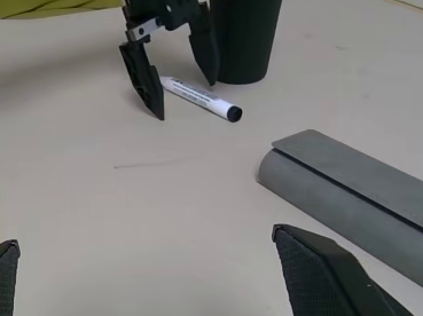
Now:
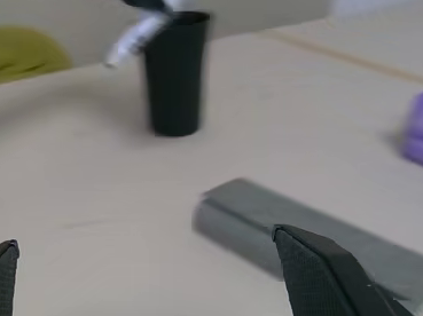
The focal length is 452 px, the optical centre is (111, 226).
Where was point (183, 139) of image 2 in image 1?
[249, 86]
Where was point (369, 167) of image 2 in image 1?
out of view
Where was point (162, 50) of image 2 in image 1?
out of view
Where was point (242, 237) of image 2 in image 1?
[310, 192]
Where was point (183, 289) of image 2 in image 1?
[244, 239]
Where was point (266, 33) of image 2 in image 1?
out of view
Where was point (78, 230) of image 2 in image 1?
[133, 171]
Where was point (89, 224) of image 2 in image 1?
[145, 166]
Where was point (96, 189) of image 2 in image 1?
[152, 131]
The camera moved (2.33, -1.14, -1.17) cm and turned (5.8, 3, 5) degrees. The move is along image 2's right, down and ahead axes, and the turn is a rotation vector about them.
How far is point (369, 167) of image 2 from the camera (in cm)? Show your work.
Same point in image 1: out of view, so can't triangulate
Depth ≈ 40.7 cm
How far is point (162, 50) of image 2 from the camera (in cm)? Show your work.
Same point in image 1: out of view, so can't triangulate
Depth ≈ 44.6 cm
